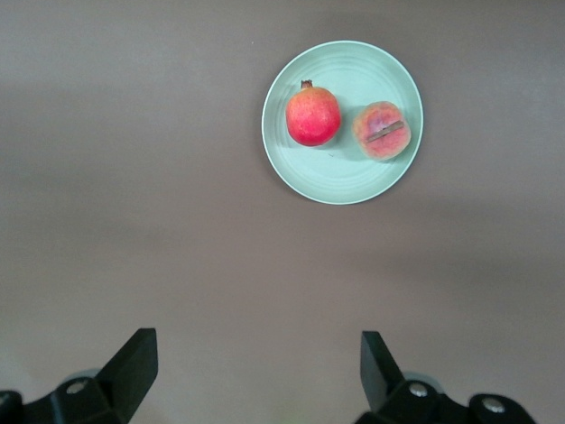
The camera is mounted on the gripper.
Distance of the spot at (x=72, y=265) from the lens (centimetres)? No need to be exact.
The camera is 62 centimetres from the spot at (x=72, y=265).
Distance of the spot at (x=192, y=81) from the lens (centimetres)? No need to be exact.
The camera is 52 centimetres from the spot at (x=192, y=81).
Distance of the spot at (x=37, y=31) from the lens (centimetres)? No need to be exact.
The camera is 53 centimetres from the spot at (x=37, y=31).
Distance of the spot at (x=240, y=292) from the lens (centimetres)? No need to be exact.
The camera is 60 centimetres from the spot at (x=240, y=292).
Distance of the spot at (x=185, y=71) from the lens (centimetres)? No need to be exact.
The camera is 52 centimetres from the spot at (x=185, y=71).
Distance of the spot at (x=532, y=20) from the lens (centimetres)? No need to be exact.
The camera is 46 centimetres from the spot at (x=532, y=20).
